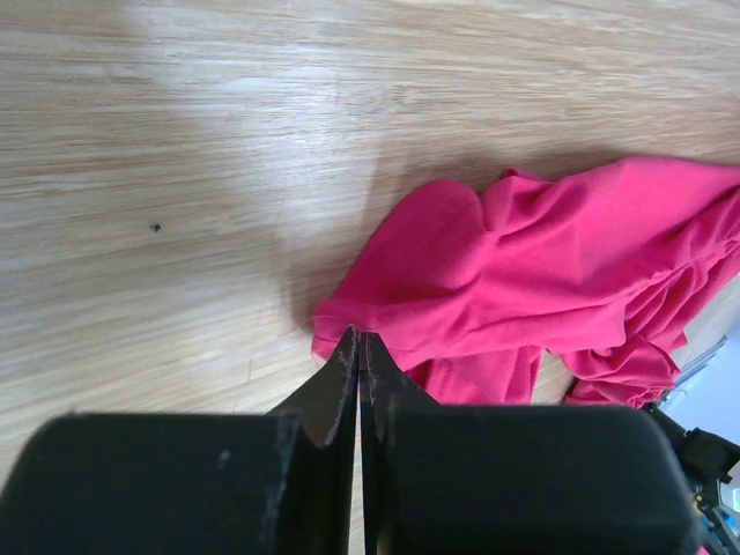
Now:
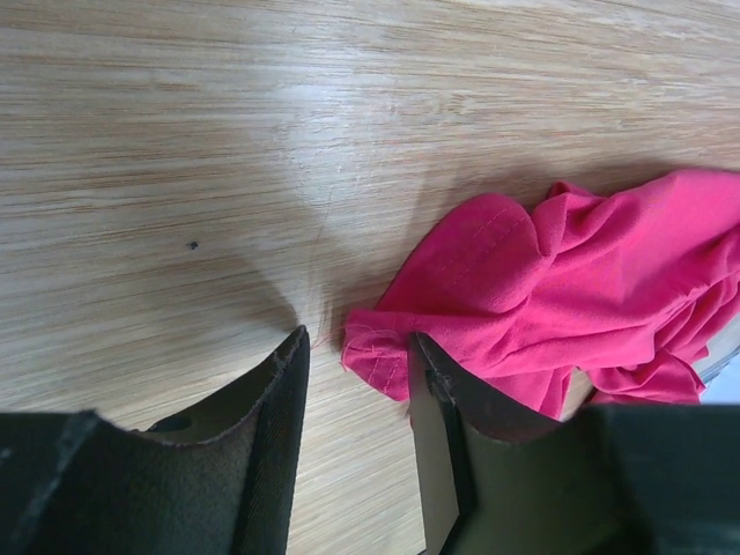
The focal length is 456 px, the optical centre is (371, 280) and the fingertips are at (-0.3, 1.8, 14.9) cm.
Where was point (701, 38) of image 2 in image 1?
[633, 32]
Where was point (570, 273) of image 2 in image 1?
[524, 253]
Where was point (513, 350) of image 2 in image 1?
[474, 328]
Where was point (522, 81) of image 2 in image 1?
[460, 73]
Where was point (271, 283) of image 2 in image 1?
[233, 266]
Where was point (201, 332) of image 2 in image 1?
[169, 313]
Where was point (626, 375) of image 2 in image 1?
[600, 360]
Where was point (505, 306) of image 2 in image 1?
[458, 282]
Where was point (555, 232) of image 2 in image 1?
[500, 212]
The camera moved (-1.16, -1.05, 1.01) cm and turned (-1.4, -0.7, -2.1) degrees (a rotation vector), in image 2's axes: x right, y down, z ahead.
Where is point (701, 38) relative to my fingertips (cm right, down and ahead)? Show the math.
Same point in image 1: (633, 32)
Lens distortion: small
Corrected for the turn = (633, 32) rotated by (1.4, 0.7, 2.1) degrees = (653, 26)
Parallax in x = 653 - 701 = -48 px
Pixels from centre = 653 - 371 = 282 px
Depth = (focal length · move right - pixels from centre · move ahead) / parallax = (456 · (-1.16) - 282 · 1.01) / (-48) = (-528.96 - 284.82) / (-48) = -813.78 / (-48) = 17.0 cm
Right of the camera ≈ 12.5 cm
Down from the camera ≈ -9.1 cm
From the fingertips = (right, down, depth) - fingertips = (12.5, -9.1, 17.0) - (-0.3, 1.8, 14.9) = (12.8, -10.9, 2.1) cm
Between the fingers? no
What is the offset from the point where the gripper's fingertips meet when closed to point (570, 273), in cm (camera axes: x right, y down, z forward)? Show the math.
Same point in image 1: (524, 253)
Lens distortion: small
Corrected for the turn = (524, 253) rotated by (1.4, 0.7, 2.1) degrees = (532, 247)
Parallax in x = 532 - 570 = -38 px
Pixels from centre = 532 - 371 = 161 px
Depth = (focal length · move right - pixels from centre · move ahead) / parallax = (456 · (-1.16) - 161 · 1.01) / (-38) = (-528.96 - 162.61) / (-38) = -691.57 / (-38) = 18.2 cm
Right of the camera = (x - centre x) · depth / focal length = (570 - 371) · 18.2 / 456 = 7.9 cm
Down from the camera = (y - centre y) · depth / focal length = (273 - 280) · 18.2 / 456 = -0.3 cm
From the fingertips = (right, down, depth) - fingertips = (7.9, -0.3, 18.2) - (-0.3, 1.8, 14.9) = (8.2, -2.1, 3.3) cm
Between the fingers? no
